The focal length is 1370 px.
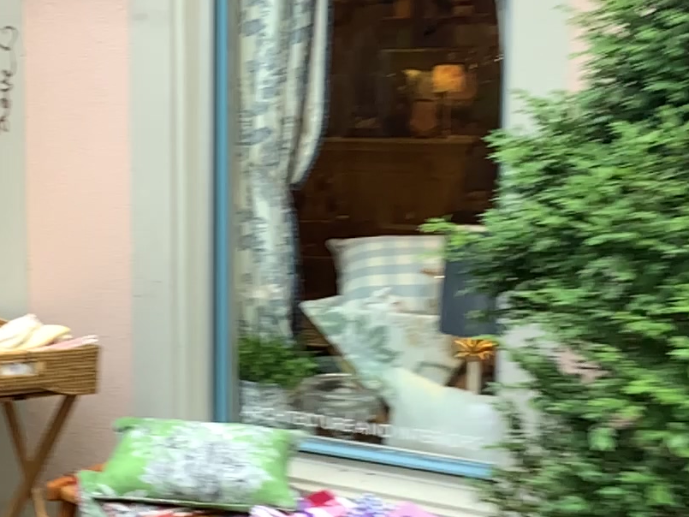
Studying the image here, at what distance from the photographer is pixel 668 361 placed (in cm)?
203

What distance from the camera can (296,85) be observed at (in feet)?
12.6

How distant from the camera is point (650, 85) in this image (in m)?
2.21

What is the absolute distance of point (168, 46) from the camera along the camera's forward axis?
11.7ft

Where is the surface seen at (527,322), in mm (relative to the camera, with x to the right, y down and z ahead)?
(316, 111, 2419)

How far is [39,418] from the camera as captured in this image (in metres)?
3.91

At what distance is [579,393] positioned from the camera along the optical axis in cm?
213

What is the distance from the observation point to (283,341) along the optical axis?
390cm

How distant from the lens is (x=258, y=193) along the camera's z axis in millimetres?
3821

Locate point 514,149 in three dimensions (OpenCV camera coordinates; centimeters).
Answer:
(30, -19, 245)

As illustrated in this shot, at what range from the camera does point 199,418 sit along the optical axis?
3703 mm
